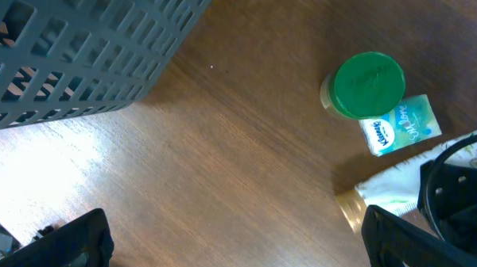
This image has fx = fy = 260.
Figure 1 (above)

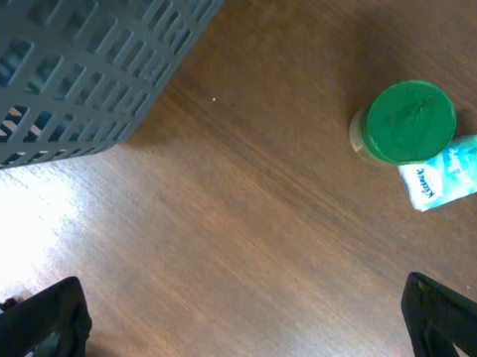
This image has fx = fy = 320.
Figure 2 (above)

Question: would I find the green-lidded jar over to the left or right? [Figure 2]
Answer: right

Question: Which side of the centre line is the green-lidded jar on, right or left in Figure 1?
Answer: right

